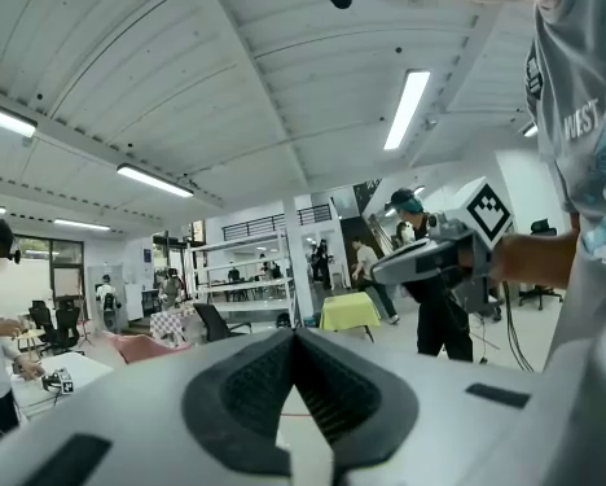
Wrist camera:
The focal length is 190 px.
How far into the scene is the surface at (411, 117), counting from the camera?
1.65 meters
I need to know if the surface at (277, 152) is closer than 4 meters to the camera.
yes
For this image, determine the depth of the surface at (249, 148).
2.44 meters
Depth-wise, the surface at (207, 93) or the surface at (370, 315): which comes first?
the surface at (207, 93)
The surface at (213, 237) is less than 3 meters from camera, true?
no
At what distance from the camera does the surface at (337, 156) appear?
3.13 meters
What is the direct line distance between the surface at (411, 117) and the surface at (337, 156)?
1.58 meters
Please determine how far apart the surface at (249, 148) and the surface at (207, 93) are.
1.05 meters
